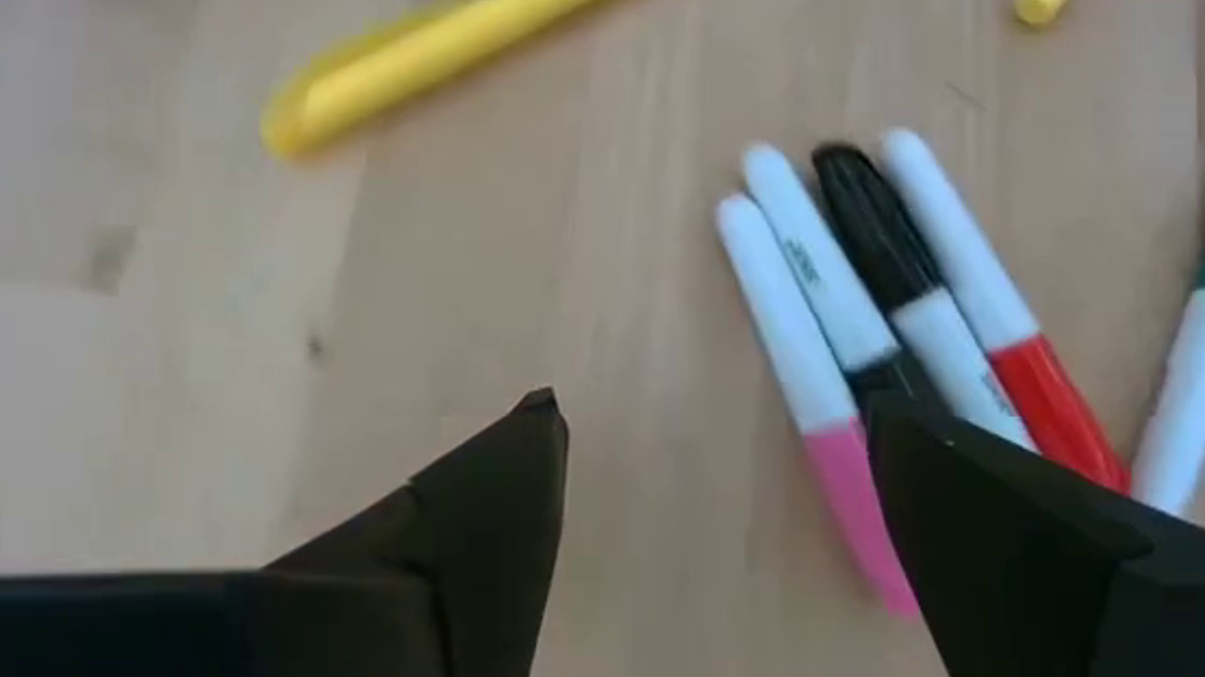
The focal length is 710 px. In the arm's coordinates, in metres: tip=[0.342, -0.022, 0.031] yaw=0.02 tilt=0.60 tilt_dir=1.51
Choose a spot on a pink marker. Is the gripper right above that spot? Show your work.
Pink marker: pixel (817, 400)
Going straight down, the gripper lands at: (688, 430)
Offset right in the picture ≈ 0.025 m
Offset up in the picture ≈ 0.004 m
Picture right, in the arm's axes = (cos(yaw), sin(yaw)) = (cos(0.02), sin(0.02)) = (1.000, 0.020)
Picture up, in the arm's axes = (-sin(yaw), cos(yaw)) = (-0.020, 1.000)
Move = offset right × picture right + offset up × picture up = 0.025 × (1.000, 0.020) + 0.004 × (-0.020, 1.000) = (0.025, 0.005) m
Goal = tip + move = (0.342, -0.022) + (0.025, 0.005) = (0.367, -0.017) m
Length of the move = √(0.025² + 0.005²) = 0.025 m
Lined up (within 0.02 m)? 0.025 ≥ 0.02, so no
